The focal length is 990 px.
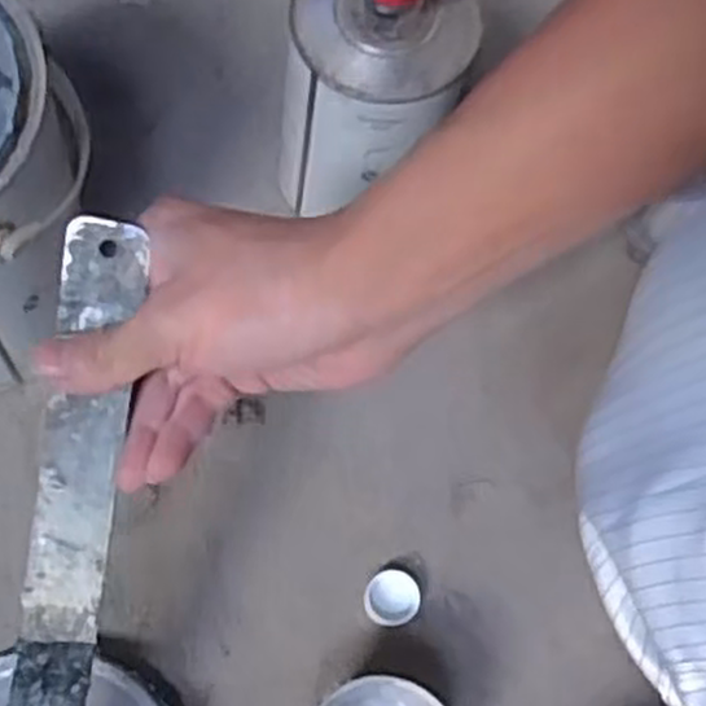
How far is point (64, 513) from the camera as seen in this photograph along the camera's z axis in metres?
0.391

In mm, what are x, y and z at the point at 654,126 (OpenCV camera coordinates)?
(87, -65, 304)

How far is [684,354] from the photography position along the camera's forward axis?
0.832ft

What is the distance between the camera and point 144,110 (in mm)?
666

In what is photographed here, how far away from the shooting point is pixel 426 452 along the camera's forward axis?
1.967 ft

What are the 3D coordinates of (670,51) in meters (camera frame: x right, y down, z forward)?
(0.088, -0.083, 0.293)

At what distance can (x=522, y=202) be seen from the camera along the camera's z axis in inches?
12.52

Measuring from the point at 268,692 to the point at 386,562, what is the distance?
0.100m

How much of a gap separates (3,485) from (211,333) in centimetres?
29.3

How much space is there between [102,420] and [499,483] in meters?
0.295

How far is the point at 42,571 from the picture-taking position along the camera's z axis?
39.5 cm

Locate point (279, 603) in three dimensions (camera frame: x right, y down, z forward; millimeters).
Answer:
(-43, 144, 554)

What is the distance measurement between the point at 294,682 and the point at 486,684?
109mm

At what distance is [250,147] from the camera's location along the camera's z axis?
668 mm

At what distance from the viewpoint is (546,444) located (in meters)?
0.615

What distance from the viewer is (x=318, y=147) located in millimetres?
558

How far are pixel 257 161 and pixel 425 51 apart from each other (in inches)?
6.96

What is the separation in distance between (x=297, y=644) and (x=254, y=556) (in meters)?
0.055
